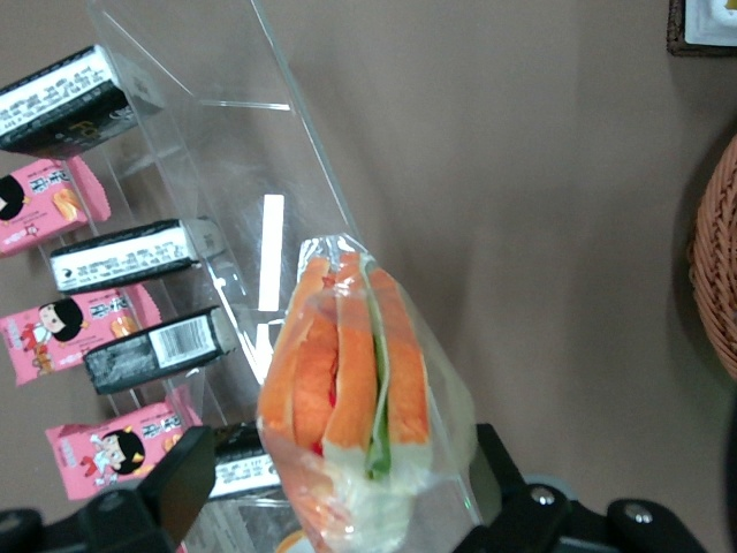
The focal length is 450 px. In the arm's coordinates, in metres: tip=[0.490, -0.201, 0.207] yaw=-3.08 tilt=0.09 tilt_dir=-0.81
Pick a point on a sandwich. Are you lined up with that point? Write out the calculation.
Sandwich: pixel (344, 380)
Spot straight below the gripper: (345, 429)
Offset right in the picture ≈ 0.003 m
Offset up in the picture ≈ 0.024 m
Picture right, in the arm's axes = (cos(yaw), sin(yaw)) = (cos(-3.08), sin(-3.08)) = (-0.998, -0.062)
Picture up, in the arm's axes = (-sin(yaw), cos(yaw)) = (0.062, -0.998)
Move = offset right × picture right + offset up × picture up = 0.003 × (-0.998, -0.062) + 0.024 × (0.062, -0.998) = (-0.002, -0.024) m
Target = tip + move = (0.490, -0.201) + (-0.002, -0.024) = (0.488, -0.225) m
Length of the move = √((-0.002)² + (-0.024)²) = 0.024 m
Lined up (within 0.02 m)? 0.024 ≥ 0.02, so no
